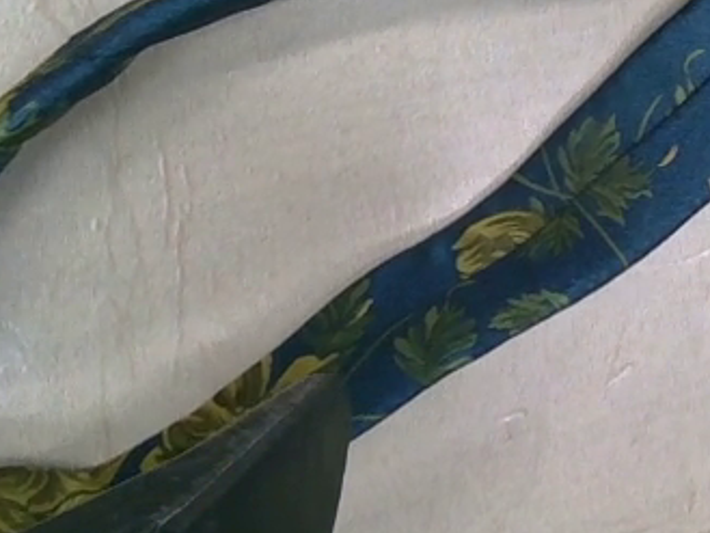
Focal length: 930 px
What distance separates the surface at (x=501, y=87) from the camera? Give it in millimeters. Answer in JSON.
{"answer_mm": 208}

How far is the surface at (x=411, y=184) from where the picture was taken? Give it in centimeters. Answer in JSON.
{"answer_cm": 21.1}

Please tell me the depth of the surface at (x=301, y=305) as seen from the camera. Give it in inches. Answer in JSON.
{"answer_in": 8.5}

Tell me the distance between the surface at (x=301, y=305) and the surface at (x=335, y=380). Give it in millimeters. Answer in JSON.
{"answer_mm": 71}

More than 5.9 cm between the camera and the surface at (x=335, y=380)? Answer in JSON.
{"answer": true}

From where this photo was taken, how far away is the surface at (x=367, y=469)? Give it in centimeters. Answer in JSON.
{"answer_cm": 23.0}

